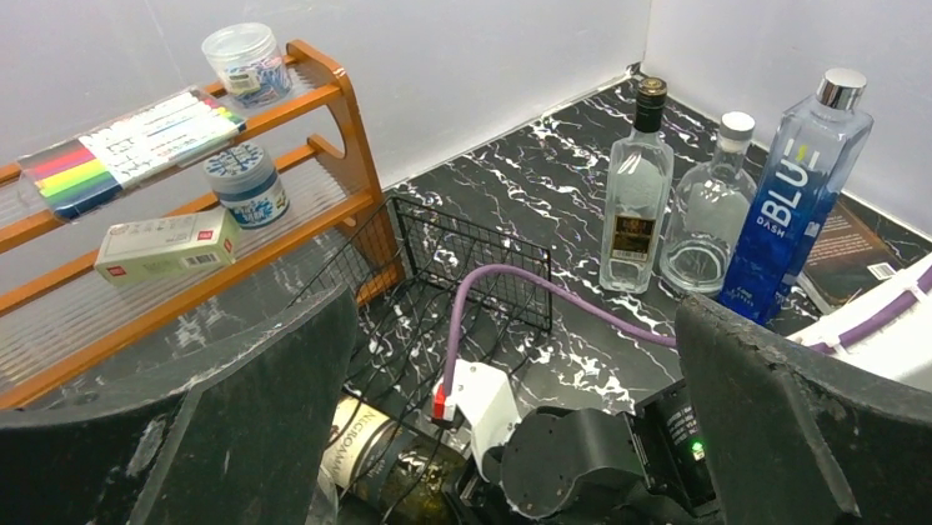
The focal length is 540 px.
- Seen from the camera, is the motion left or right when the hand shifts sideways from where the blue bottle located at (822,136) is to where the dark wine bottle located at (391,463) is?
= left
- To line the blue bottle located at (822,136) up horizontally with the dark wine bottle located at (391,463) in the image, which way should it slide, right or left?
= left
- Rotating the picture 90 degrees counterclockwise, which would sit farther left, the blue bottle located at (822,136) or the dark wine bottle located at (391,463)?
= the blue bottle
